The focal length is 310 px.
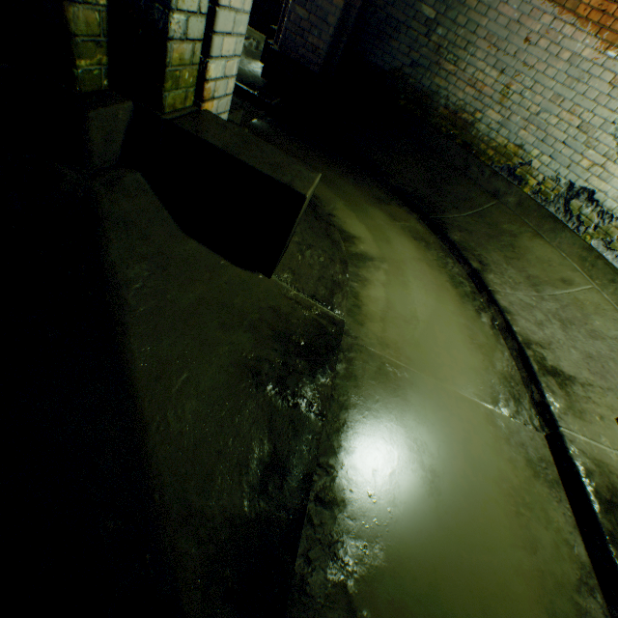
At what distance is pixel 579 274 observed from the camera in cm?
356

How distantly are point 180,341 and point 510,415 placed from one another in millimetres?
2209

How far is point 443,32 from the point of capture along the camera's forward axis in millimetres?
4285

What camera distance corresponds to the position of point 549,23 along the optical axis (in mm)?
3744

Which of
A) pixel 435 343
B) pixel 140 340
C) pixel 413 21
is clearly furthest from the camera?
pixel 413 21

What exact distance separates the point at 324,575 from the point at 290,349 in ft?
2.92

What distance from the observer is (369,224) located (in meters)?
3.25

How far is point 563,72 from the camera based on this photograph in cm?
381

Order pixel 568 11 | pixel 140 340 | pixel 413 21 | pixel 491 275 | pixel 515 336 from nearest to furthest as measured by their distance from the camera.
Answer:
pixel 140 340, pixel 515 336, pixel 491 275, pixel 568 11, pixel 413 21

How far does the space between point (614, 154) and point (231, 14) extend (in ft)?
14.6

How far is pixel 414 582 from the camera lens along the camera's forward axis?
1.23m

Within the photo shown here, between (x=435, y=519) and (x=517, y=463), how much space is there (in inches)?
32.0

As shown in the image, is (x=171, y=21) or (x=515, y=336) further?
(x=515, y=336)

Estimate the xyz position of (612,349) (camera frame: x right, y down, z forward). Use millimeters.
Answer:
(2831, 374, 2881)

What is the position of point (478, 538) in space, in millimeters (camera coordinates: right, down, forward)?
(800, 1083, 1459)

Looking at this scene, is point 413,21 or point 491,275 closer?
point 491,275

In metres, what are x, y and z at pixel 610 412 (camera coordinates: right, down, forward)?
(2.32, 0.80, 2.37)

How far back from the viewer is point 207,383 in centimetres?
122

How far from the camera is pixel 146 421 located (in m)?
1.03

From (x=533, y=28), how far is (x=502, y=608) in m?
5.74

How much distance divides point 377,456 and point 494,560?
683mm

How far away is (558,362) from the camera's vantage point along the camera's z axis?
2.65 m

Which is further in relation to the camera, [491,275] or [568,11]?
[568,11]
